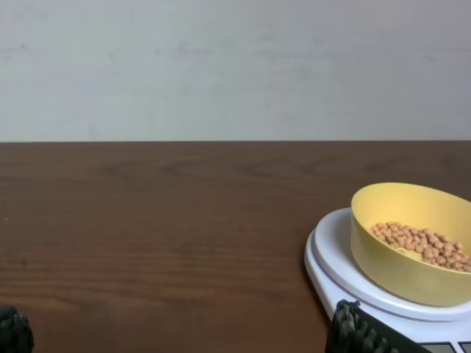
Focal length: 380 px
Relative to the hand, does the white scale at <341, 271> fall on the left or right? Answer: right
how much distance between gripper fingers and the pale yellow bowl at <440, 248>
Give it in meters. A rough figure will do. Answer: 0.31
